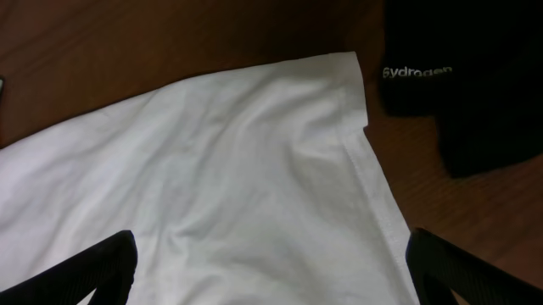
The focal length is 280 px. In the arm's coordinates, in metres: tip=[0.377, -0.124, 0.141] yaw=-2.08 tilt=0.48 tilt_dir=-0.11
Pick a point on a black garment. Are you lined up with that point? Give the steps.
Black garment: at (459, 93)
Spot straight below the gripper: (303, 193)
Gap right in the image ≈ 0.116 m
Gap up in the image ≈ 0.079 m
Image right, in the arm's axes = (cos(yaw), sin(yaw)) = (cos(-2.08), sin(-2.08)) = (-0.487, -0.873)
Image up, in the arm's axes = (-sin(yaw), cos(yaw)) = (0.873, -0.487)
Move = gap right × image right + gap up × image up = 0.116 × (-0.487, -0.873) + 0.079 × (0.873, -0.487) = (0.012, -0.140) m
Goal = tip + move = (0.377, -0.124) + (0.012, -0.140) = (0.389, -0.264) m
Length of the move = √(0.012² + (-0.140)²) = 0.141 m
Lined up (within 0.02 m)? 0.141 ≥ 0.02, so no
